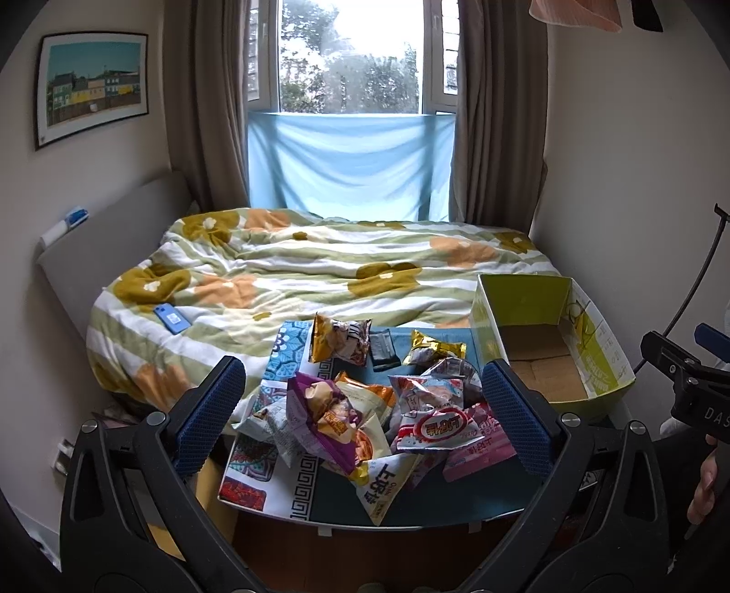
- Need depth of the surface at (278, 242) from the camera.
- 119.4 centimeters
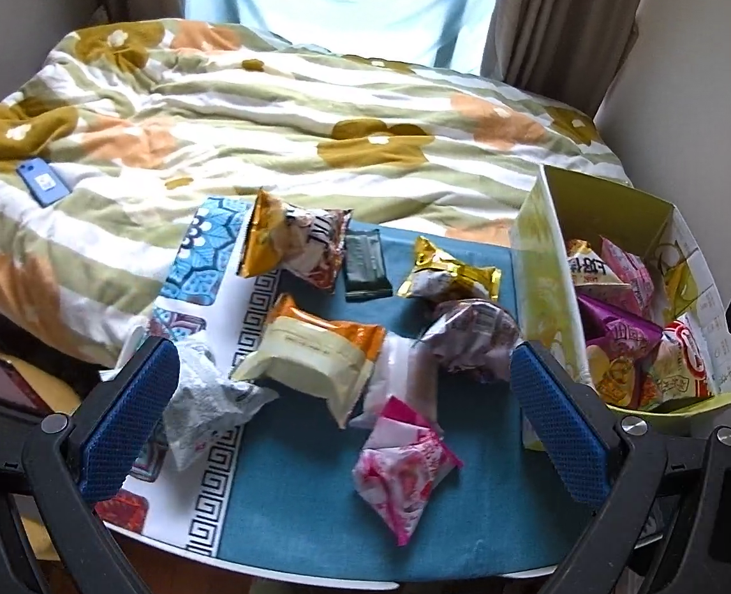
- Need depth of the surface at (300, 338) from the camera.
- 33.3 centimeters
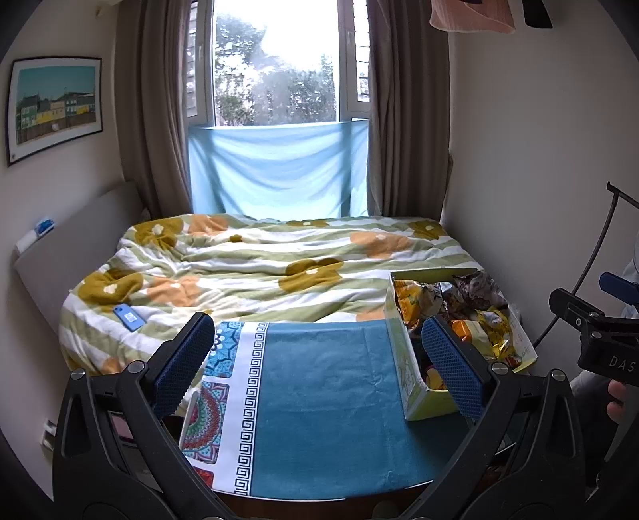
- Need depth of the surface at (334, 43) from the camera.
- 118.8 centimeters
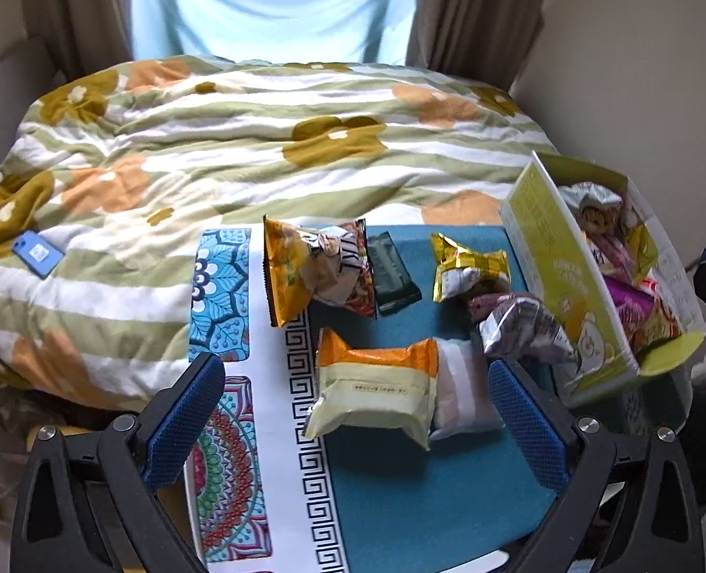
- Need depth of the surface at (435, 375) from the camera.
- 28.2 centimeters
